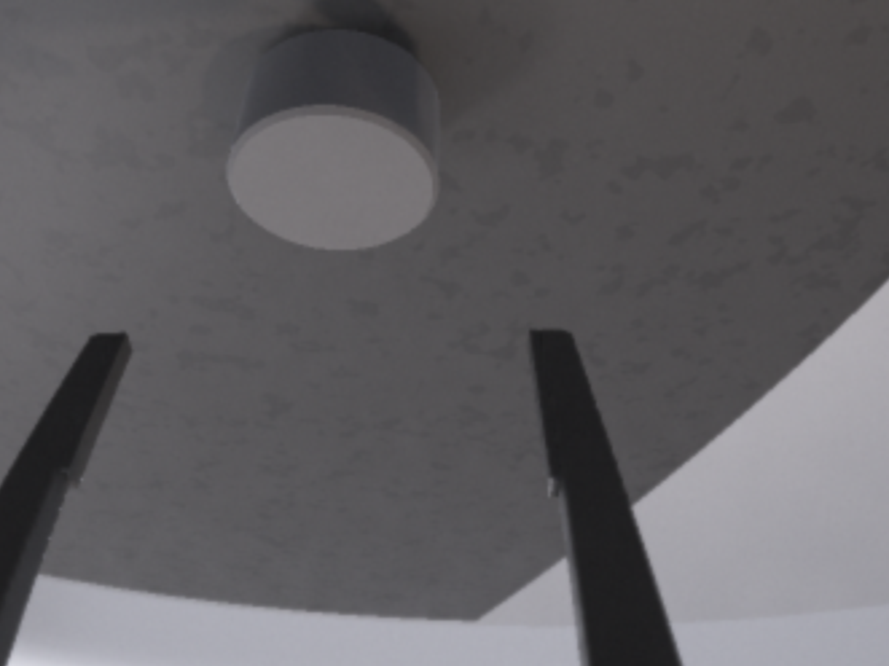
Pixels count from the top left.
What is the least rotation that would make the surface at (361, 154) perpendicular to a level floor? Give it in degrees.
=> approximately 90°
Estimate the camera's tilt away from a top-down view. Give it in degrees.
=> approximately 59°
